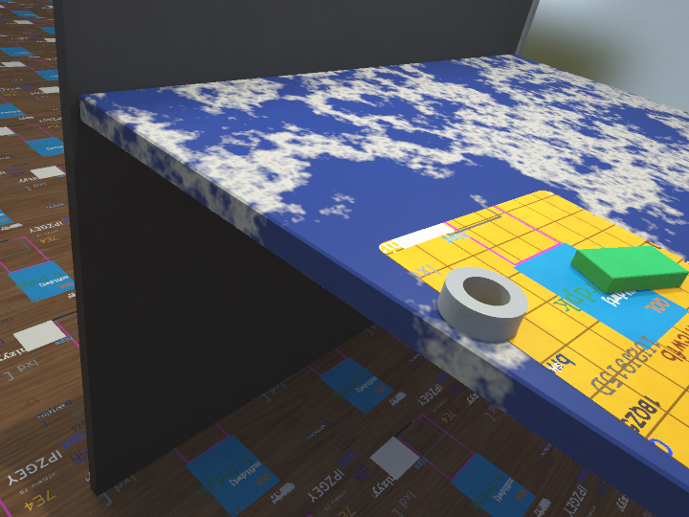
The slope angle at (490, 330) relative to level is 90°.
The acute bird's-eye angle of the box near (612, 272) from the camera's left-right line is 21°.
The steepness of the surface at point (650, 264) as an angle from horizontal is 0°.
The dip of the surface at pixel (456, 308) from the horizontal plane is 90°.
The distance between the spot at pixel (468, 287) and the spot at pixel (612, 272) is 5.2 inches.
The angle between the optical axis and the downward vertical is 58°.
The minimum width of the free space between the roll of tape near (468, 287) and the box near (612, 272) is 3.8 inches.
